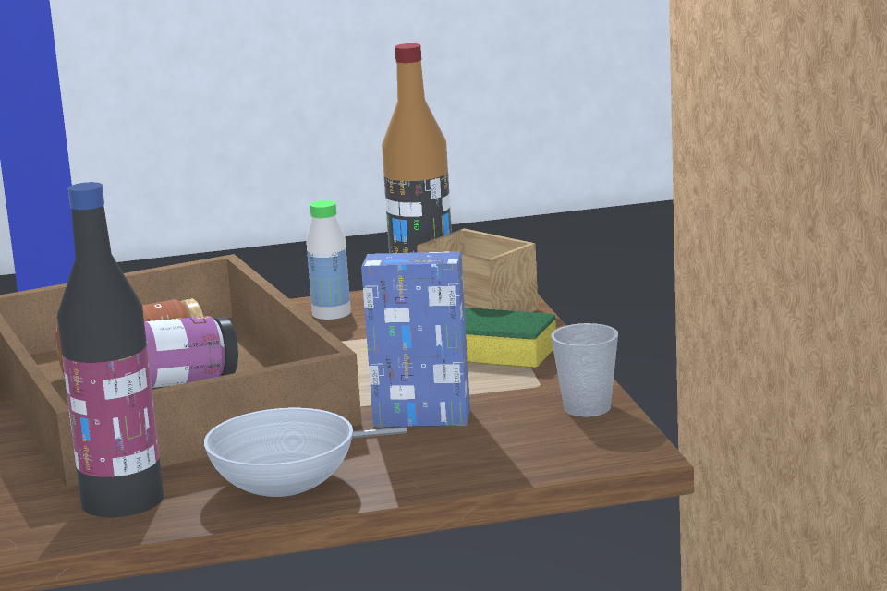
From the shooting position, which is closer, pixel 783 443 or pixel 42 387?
pixel 42 387

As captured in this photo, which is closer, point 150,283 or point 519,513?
point 519,513

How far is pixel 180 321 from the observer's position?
2.042m

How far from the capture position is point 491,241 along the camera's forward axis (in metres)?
2.264

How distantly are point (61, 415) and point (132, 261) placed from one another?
3.174 m

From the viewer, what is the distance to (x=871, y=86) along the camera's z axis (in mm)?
1805

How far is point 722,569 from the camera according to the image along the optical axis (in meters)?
2.414

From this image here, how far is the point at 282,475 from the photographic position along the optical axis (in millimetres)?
1740

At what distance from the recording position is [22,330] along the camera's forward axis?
2.180 m

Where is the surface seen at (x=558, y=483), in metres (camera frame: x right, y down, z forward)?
(0.105, 0.172, 1.778)

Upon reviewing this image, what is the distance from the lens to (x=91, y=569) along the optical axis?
169.8 cm

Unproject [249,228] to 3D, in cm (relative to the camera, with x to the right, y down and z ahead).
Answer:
(-49.9, -17.3, 500.0)

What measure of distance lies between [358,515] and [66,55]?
10.664 ft

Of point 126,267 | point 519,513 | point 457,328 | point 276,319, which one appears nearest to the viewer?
point 519,513

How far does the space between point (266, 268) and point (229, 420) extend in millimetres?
3006

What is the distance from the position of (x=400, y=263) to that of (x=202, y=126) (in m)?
3.093

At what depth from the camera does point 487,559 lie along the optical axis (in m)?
3.210
